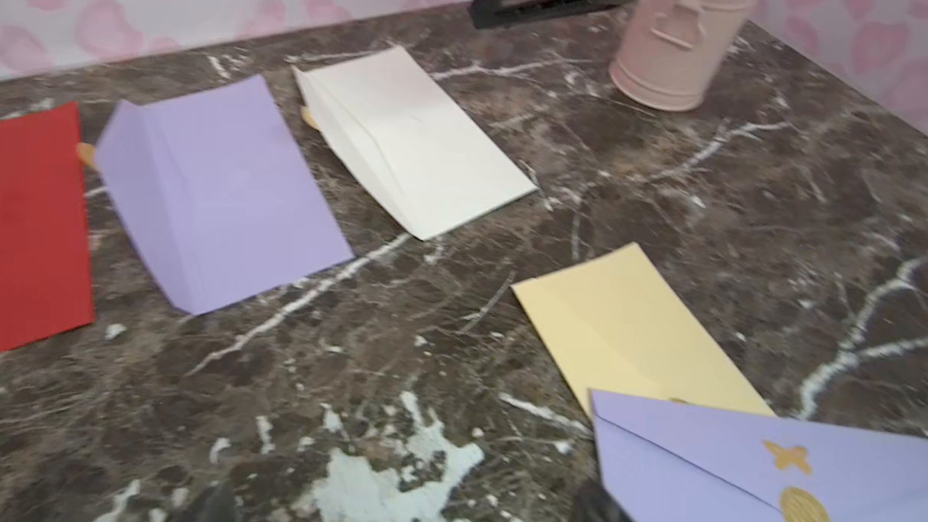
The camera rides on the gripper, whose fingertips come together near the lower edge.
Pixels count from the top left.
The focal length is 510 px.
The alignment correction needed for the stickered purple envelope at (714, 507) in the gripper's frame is 167 millimeters to the right and 163 millimeters down.
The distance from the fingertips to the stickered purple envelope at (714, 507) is 260 millimeters.
